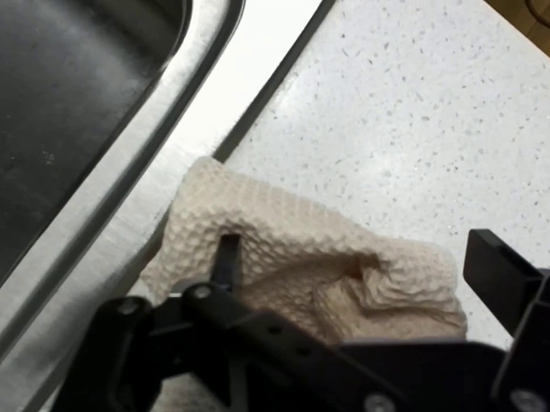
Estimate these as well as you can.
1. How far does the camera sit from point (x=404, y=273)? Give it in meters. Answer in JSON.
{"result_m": 0.160}
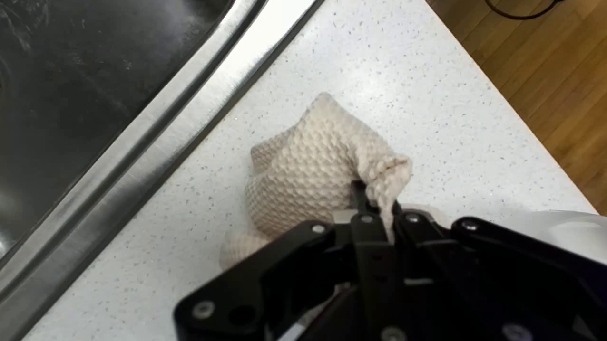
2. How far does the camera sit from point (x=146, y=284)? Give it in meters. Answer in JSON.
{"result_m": 0.301}
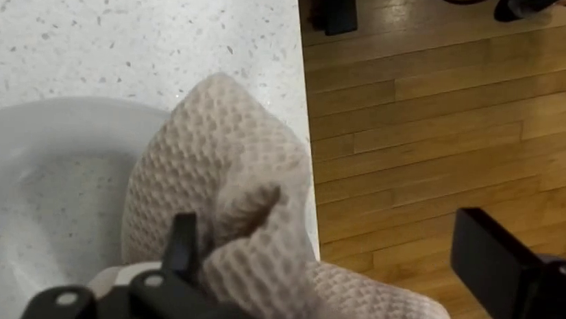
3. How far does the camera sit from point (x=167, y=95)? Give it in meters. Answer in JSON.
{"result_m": 0.262}
